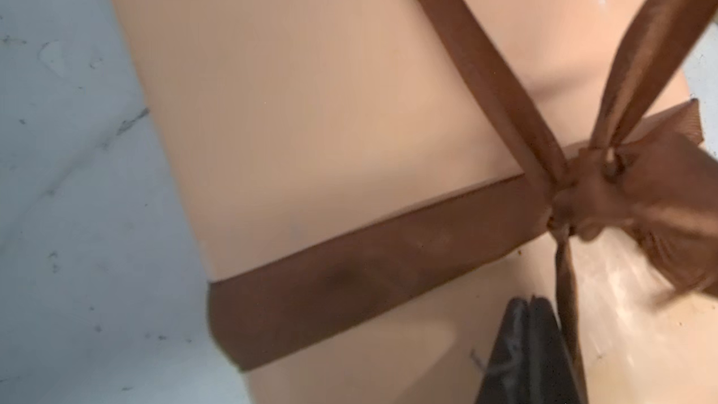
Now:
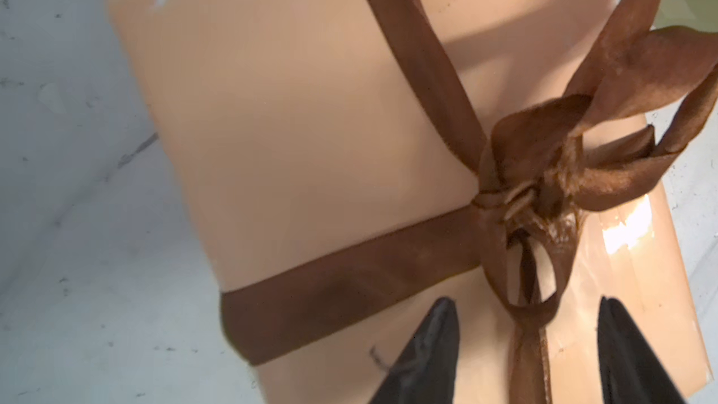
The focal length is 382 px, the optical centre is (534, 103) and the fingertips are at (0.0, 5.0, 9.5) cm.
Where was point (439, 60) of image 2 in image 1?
[461, 14]
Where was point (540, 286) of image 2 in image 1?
[576, 279]
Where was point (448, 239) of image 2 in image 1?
[473, 221]
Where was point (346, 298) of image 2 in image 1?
[352, 292]
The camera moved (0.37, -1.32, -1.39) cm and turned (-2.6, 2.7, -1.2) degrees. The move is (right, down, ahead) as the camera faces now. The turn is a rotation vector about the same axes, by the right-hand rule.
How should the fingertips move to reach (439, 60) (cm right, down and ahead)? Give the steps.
Match in image 1: (461, 14)
Lens distortion: small
Corrected for the turn = (461, 14) rotated by (2.6, -2.7, 1.2) degrees = (443, -7)
Parallax in y = -7 - 60 = -67 px
Pixels from centre = -7 - 103 = -110 px
Depth = (focal length × move down - pixels from centre × move ahead) / parallax = (382 × (-1.32) - (-110) × (-1.39)) / (-67) = (-504.24 - 152.9) / (-67) = -657.14 / (-67) = 9.8 cm
Right of the camera = (x - centre x) × depth / focal length = (439 - 534) × 9.8 / 382 = -2.4 cm
Down from the camera = (y - centre y) × depth / focal length = (60 - 103) × 9.8 / 382 = -1.1 cm
From the fingertips = (right, down, depth) - fingertips = (-2.4, -1.1, 9.8) - (0.0, 5.0, 9.5) = (-2.4, -6.1, 0.3) cm
Between the fingers? no
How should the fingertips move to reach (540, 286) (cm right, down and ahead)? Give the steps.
Match in image 1: (576, 279)
Lens distortion: small
Corrected for the turn = (576, 279) rotated by (2.6, -2.7, 1.2) degrees = (554, 258)
Parallax in y = 258 - 286 = -28 px
Pixels from centre = 258 - 103 = 155 px
Depth = (focal length × move down - pixels from centre × move ahead) / parallax = (382 × (-1.32) - 155 × (-1.39)) / (-28) = (-504.24 - (-215.45)) / (-28) = -288.79 / (-28) = 10.3 cm
Right of the camera ≈ 0.2 cm
Down from the camera ≈ 4.6 cm
From the fingertips = (right, down, depth) - fingertips = (0.2, 4.6, 10.3) - (0.0, 5.0, 9.5) = (0.2, -0.4, 0.8) cm
Between the fingers? maybe
